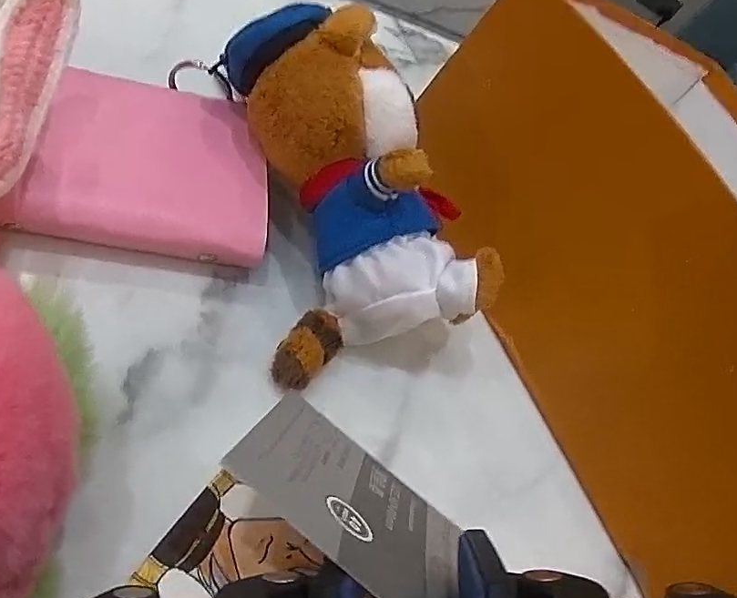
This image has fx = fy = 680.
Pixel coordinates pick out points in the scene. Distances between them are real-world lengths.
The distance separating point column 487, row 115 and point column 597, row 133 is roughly 5.4 cm.
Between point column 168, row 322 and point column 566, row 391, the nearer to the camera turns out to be point column 168, row 322.
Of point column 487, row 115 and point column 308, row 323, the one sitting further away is point column 487, row 115.
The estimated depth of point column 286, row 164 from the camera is 22.8 cm.
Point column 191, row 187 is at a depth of 22.2 cm.
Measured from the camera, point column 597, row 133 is 23.9 cm away.
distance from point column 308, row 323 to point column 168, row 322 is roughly 4.5 cm
